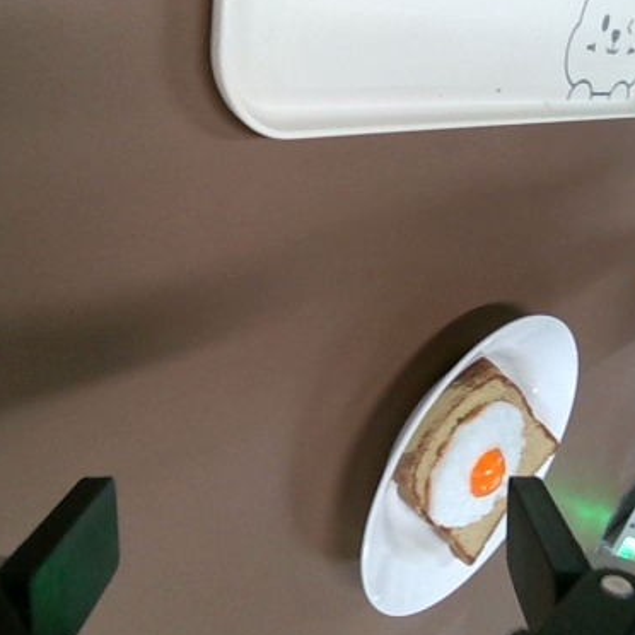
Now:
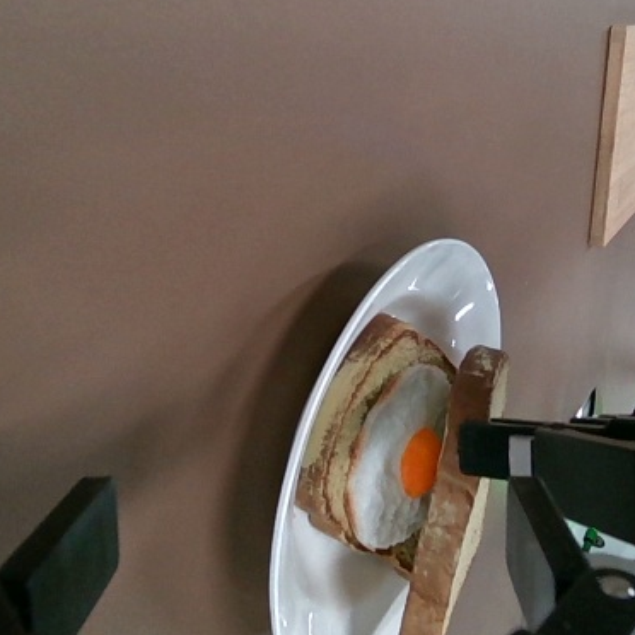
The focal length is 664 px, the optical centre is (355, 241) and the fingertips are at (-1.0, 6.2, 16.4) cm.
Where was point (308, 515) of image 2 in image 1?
[398, 486]
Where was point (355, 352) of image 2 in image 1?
[457, 382]
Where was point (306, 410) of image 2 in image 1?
[416, 417]
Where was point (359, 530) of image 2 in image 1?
[431, 508]
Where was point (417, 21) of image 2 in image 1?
[557, 155]
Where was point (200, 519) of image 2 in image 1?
[332, 472]
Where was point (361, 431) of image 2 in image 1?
[448, 438]
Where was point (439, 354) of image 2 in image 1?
[520, 396]
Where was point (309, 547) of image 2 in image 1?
[395, 510]
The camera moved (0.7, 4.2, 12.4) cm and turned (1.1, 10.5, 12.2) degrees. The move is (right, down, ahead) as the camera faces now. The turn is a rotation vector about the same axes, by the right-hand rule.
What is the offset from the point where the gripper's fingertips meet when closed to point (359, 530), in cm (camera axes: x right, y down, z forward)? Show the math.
Match in image 1: (431, 508)
Lens distortion: small, but the shift is too small to rely on once the turn is undone
Depth ≈ 29.9 cm
Right of the camera = (x - centre x) * depth / focal length = (359 - 355) * 29.9 / 664 = 0.2 cm
Down from the camera = (y - centre y) * depth / focal length = (530 - 241) * 29.9 / 664 = 13.0 cm
Offset = (right, down, depth) - fingertips = (0.2, 13.0, 29.9) - (-1.0, 6.2, 16.4) = (1.2, 6.8, 13.5) cm
Between the fingers? no
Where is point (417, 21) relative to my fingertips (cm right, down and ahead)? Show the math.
Match in image 1: (557, 155)
Lens distortion: small
With the camera's turn undone = (557, 155) rotated by (-1.1, -10.5, -12.2) degrees = (410, 144)
Parallax in y = 144 - 21 = 123 px
Pixels from centre = 144 - 241 = -97 px
Depth = (focal length * move down - pixels from centre * move ahead) / parallax = (664 * 4.2 - (-97) * 12.4) / 123 = (2788.8 - (-1202.8)) / 123 = 3991.6 / 123 = 32.5 cm
Right of the camera = (x - centre x) * depth / focal length = (417 - 355) * 32.5 / 664 = 3.0 cm
Down from the camera = (y - centre y) * depth / focal length = (21 - 241) * 32.5 / 664 = -10.8 cm
Offset = (right, down, depth) - fingertips = (3.0, -10.8, 32.5) - (-1.0, 6.2, 16.4) = (4.0, -17.0, 16.1) cm
Between the fingers? no
